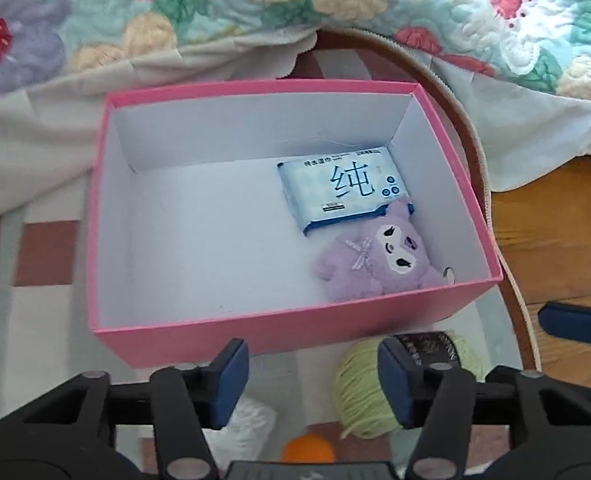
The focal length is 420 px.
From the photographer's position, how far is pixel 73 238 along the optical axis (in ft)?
1.209

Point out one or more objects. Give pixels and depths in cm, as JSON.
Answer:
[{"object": "purple plush toy", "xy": [375, 261], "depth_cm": 36.0}, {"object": "striped rug", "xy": [25, 308], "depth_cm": 32.7}, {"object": "pale green yarn ball", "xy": [364, 401], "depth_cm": 27.3}, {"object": "orange ball", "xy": [308, 450], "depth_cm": 27.7}, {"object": "pink box", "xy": [171, 336], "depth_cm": 25.2}, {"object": "white plastic-wrapped roll", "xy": [249, 426], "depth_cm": 29.0}]

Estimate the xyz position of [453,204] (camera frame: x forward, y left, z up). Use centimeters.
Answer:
(34.1, -13.5, 3.1)

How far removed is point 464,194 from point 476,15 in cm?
15.7

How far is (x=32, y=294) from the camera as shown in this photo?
1.096 feet

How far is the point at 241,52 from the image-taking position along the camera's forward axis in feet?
1.257

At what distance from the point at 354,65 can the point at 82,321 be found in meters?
0.372

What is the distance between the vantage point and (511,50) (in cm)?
32.4

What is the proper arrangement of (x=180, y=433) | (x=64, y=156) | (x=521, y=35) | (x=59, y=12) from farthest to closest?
(x=64, y=156), (x=521, y=35), (x=59, y=12), (x=180, y=433)

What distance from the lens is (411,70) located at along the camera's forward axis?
14.88 inches

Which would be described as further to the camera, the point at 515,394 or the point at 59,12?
the point at 59,12

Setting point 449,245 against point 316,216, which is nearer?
point 449,245

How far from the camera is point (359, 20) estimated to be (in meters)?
0.343

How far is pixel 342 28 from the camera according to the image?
14.66 inches

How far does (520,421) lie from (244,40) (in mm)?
384

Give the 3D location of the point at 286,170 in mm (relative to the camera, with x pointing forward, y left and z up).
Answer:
(420, 9, 70)

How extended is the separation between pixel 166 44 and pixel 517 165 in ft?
1.366

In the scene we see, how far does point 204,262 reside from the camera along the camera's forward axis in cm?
37.5
